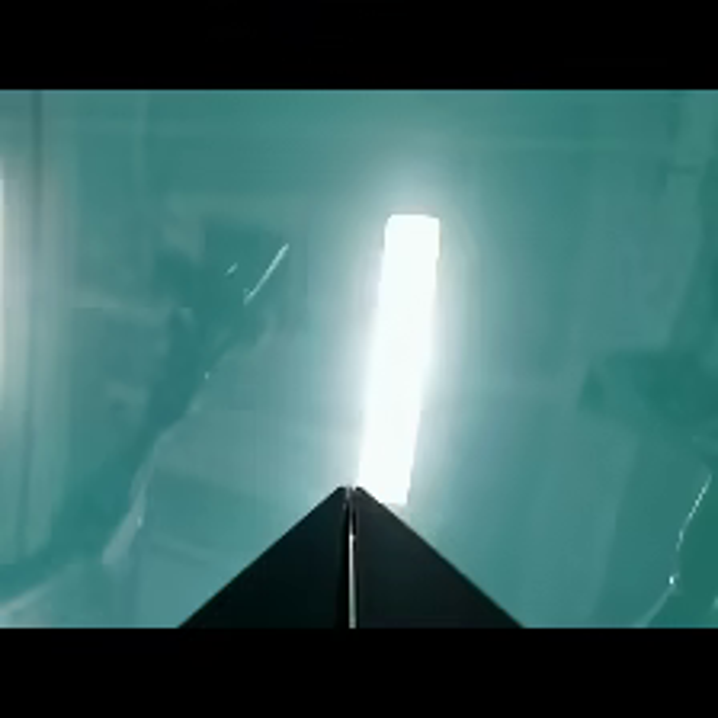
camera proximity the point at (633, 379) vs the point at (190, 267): The point at (633, 379)
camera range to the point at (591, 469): 0.336 m
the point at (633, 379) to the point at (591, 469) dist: 0.045 m
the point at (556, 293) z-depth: 0.331 m
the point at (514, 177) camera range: 0.332 m
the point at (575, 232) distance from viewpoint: 0.324 m
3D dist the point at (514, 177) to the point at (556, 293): 0.056 m
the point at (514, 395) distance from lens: 0.347 m
